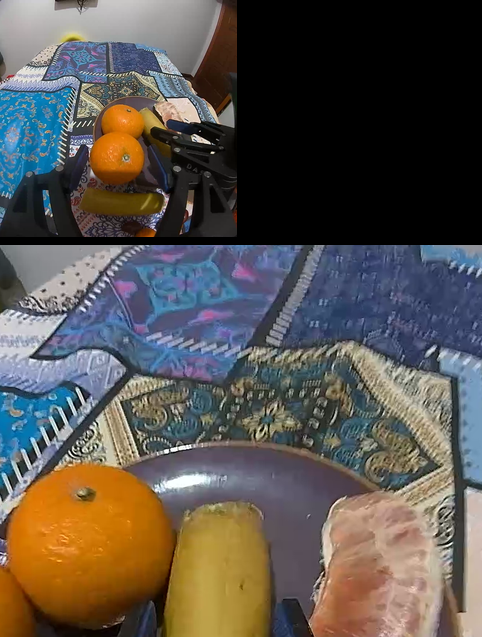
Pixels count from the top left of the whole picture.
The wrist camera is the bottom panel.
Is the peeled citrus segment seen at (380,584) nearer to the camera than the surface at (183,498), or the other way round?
It looks like the peeled citrus segment seen at (380,584) is nearer.

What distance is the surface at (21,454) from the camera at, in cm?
Approximately 21.4 centimetres.

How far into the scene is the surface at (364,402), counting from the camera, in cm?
Roughly 24.1 centimetres from the viewpoint.

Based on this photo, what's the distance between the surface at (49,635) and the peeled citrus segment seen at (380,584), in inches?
Around 5.3 inches, point to point.

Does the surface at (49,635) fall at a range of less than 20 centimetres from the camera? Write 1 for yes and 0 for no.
1

